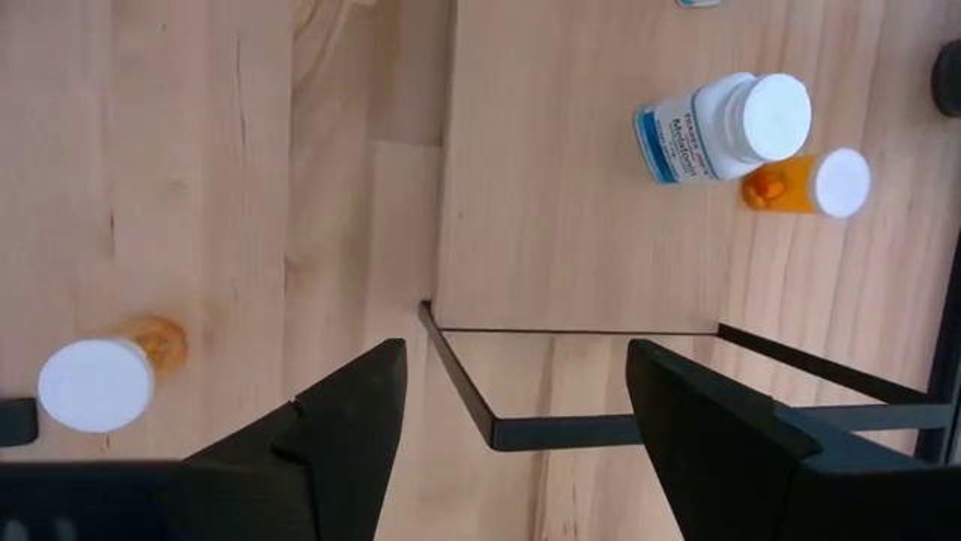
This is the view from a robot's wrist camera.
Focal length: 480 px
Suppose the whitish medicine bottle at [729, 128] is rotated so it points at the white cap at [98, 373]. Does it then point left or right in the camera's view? Left
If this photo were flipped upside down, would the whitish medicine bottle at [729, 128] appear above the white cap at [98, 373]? No
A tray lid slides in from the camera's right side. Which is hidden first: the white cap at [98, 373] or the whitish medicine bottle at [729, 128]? The whitish medicine bottle
